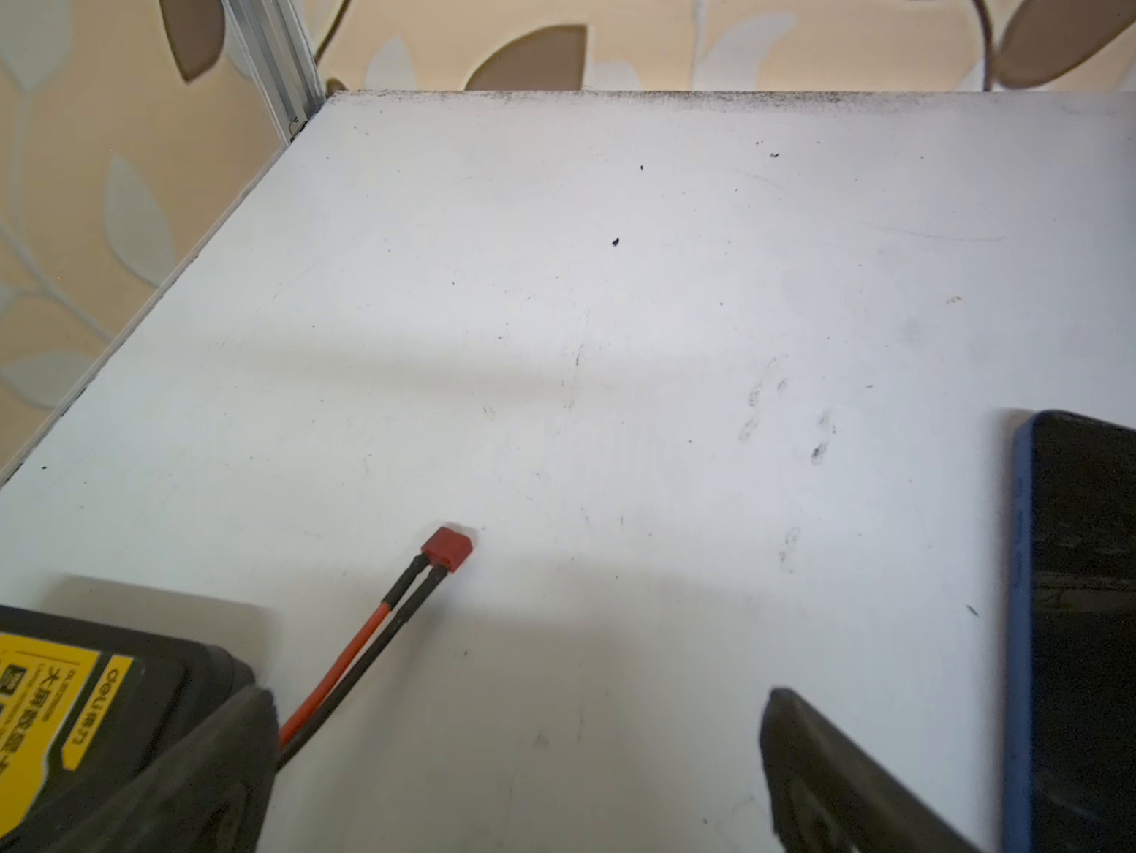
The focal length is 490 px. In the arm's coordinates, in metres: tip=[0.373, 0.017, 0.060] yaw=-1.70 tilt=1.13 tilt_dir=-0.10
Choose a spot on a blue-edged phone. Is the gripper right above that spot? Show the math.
Blue-edged phone: at (1093, 784)
Spot straight below the gripper: (527, 754)
Error right in the image ≈ 0.134 m
Error up in the image ≈ -0.008 m
Image right, in the arm's axes = (cos(yaw), sin(yaw)) = (cos(-1.70), sin(-1.70)) = (-0.129, -0.992)
Image up, in the arm's axes = (-sin(yaw), cos(yaw)) = (0.992, -0.129)
Move = error right * image right + error up * image up = 0.134 * (-0.129, -0.992) + (-0.008) * (0.992, -0.129) = (-0.025, -0.132) m
Goal = tip + move = (0.373, 0.017) + (-0.025, -0.132) = (0.348, -0.115) m
Distance to move = sqrt((-0.025)^2 + (-0.132)^2) = 0.134 m
Lined up (within 0.02 m)? 0.134 >= 0.02, so no
